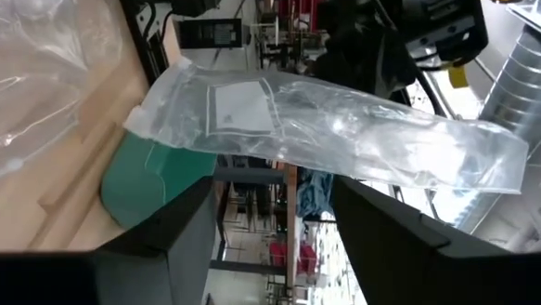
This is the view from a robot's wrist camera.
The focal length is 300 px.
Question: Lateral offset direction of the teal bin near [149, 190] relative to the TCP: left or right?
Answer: left

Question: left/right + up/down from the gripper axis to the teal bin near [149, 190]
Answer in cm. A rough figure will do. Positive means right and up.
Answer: -15, -17

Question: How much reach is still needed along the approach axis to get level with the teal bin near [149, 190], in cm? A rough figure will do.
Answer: 29

